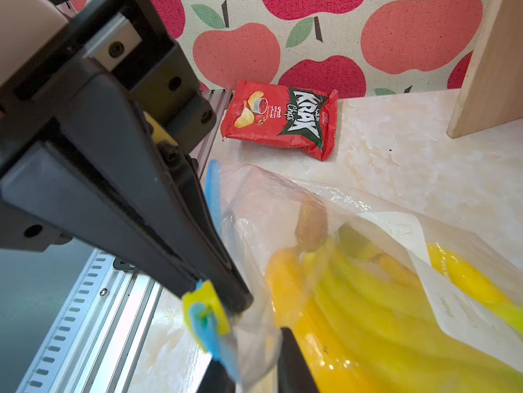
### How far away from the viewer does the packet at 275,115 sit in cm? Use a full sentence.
The camera sees the packet at 275,115 at a depth of 48.8cm.

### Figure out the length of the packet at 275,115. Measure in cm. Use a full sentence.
From one end to the other, the packet at 275,115 is roughly 19.1cm.

